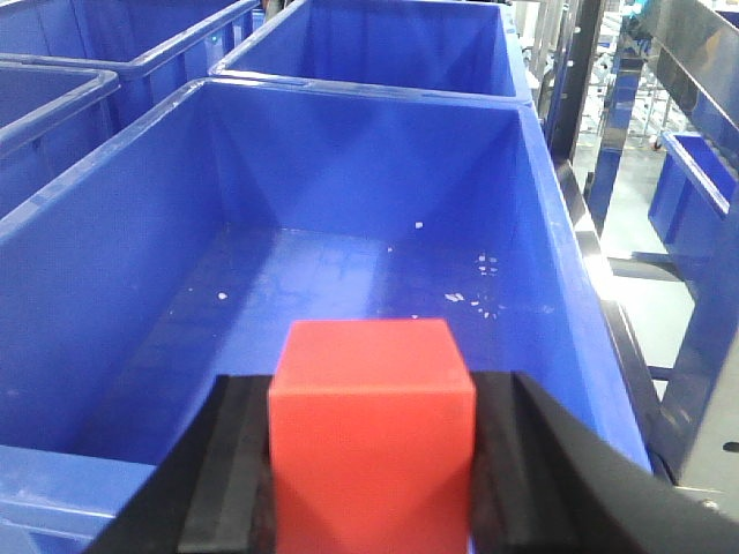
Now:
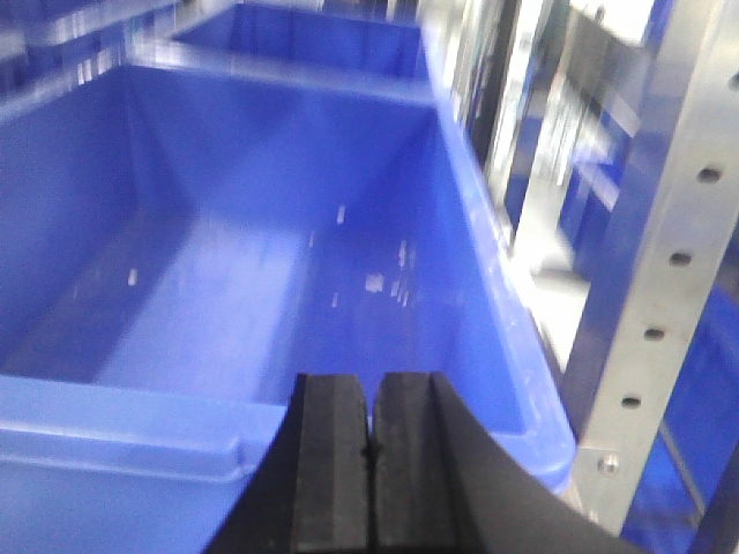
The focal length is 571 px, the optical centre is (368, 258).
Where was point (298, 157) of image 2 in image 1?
[376, 167]
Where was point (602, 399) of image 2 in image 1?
[703, 441]
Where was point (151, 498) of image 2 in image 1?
out of view
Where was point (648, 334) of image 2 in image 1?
out of view
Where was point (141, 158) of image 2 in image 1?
[226, 173]
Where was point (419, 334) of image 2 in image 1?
[503, 351]
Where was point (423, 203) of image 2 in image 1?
[504, 212]
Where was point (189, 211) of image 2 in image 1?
[272, 222]
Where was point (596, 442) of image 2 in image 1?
[695, 483]
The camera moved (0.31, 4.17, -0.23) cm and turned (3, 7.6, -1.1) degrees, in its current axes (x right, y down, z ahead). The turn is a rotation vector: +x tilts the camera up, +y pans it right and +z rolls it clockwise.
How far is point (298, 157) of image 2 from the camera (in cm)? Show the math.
Same point in image 1: (376, 167)
Lens distortion: small
With the camera's turn undone = (376, 167) rotated by (-3, -7.6, 1.1) degrees = (302, 196)
Shift in y = 196 - 157 = 39 px
Pixels from centre = 196 - 258 = -62 px
Depth = (focal length * move down - pixels from centre * move ahead) / shift = (571 * 4.17 - (-62) * (-0.23)) / 39 = (2381.07 - 14.26) / 39 = 2366.81 / 39 = 60.7 cm
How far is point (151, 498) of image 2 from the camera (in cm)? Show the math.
Same point in image 1: out of view, so can't triangulate
Estimated depth ≈ 20.3 cm
